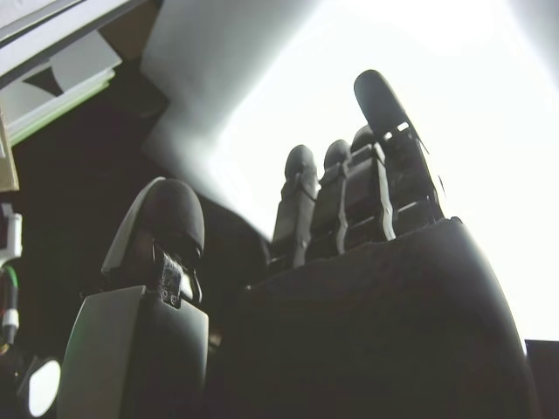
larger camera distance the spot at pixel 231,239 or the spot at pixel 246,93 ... the spot at pixel 231,239
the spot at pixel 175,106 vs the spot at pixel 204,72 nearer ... the spot at pixel 204,72
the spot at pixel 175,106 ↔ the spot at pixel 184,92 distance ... 4.1 cm
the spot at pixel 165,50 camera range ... 43.9 cm
